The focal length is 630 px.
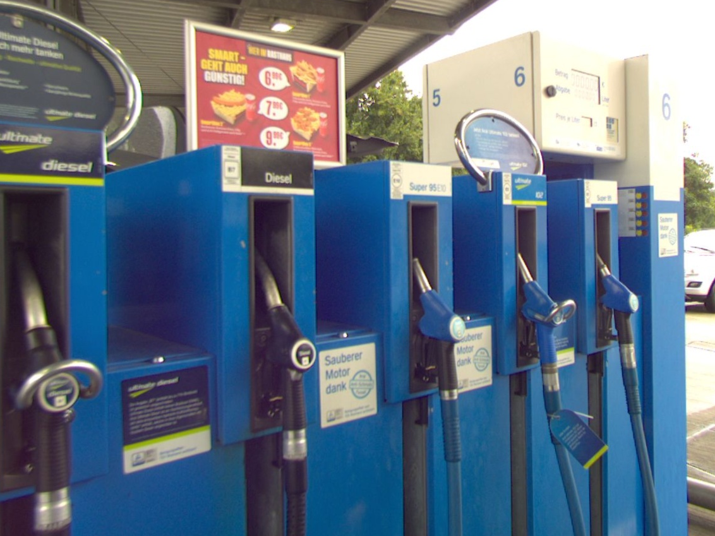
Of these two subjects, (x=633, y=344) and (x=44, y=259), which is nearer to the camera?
(x=44, y=259)

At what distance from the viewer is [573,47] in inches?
64.7

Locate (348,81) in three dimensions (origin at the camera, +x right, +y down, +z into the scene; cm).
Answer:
(-2, -46, 158)

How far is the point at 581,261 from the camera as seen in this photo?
30328mm

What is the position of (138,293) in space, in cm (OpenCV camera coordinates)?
(-81, 9, 239)

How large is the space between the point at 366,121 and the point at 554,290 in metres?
16.9

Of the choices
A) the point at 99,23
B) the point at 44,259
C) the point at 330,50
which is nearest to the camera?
the point at 99,23

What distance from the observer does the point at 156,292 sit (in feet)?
7.95

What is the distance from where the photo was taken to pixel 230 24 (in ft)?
4.82

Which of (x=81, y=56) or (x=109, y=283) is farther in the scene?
(x=109, y=283)

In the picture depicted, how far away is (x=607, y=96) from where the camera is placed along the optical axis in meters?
1.89

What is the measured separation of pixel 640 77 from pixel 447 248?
2.97 feet

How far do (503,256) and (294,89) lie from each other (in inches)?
40.8

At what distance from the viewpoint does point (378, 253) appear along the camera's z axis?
2.03 m

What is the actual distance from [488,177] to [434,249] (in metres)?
0.42

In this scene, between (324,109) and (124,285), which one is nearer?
(324,109)

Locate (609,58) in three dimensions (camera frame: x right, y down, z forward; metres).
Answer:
(0.78, -0.62, 1.87)

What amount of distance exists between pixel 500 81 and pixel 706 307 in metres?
13.0

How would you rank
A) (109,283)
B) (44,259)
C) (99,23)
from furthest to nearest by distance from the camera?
(109,283) > (44,259) > (99,23)

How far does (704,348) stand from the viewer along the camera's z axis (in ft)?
28.0

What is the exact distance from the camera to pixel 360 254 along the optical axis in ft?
7.07

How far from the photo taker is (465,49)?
202 centimetres

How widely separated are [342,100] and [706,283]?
12687 mm
